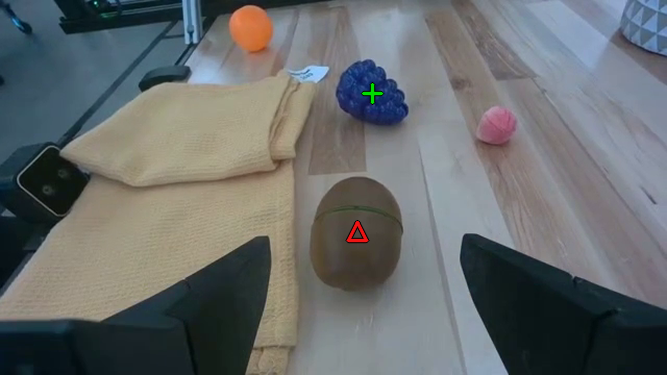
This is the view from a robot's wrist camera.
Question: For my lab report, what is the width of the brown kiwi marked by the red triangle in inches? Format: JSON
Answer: {"result_in": 2.0}

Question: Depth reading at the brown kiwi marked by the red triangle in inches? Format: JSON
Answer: {"result_in": 6.8}

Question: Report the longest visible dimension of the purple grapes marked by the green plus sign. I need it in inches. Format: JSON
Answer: {"result_in": 2.4}

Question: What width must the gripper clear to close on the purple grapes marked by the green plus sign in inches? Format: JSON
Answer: {"result_in": 1.7}

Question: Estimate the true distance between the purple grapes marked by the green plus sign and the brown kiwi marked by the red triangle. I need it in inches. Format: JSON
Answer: {"result_in": 5.7}

